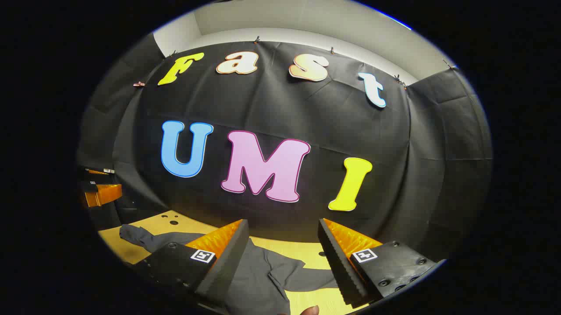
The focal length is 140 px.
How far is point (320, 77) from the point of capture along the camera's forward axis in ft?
1.890

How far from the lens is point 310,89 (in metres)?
0.574

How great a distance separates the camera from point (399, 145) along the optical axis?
59.6cm

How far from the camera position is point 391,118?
586 millimetres

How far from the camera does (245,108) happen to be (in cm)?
57.6

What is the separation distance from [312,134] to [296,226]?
510 millimetres

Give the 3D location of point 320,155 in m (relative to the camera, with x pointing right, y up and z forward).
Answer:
(0.166, 0.030, 0.588)

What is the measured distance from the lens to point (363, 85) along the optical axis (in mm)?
579

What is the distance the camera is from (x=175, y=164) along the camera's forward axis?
0.553 meters

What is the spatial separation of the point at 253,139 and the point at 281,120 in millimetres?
148

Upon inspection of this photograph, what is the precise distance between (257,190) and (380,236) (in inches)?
31.60

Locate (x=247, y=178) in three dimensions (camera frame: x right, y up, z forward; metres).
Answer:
(-0.144, -0.086, 0.587)

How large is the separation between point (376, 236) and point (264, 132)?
0.949m

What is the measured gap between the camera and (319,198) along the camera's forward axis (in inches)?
23.90
